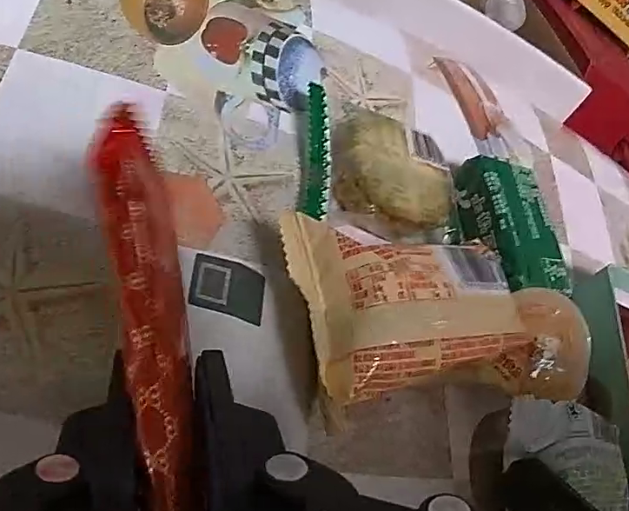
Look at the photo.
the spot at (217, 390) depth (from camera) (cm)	10.1
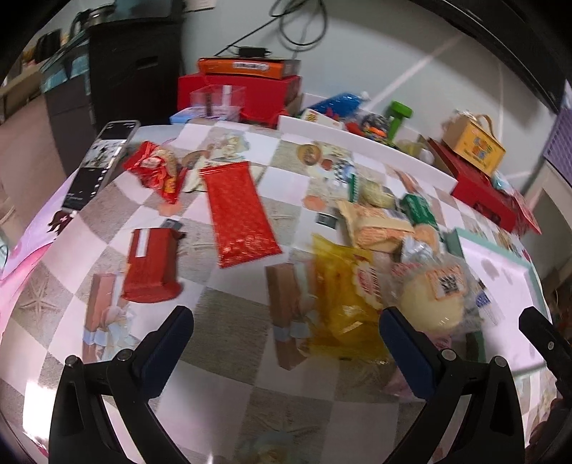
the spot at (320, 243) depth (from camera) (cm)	19.5
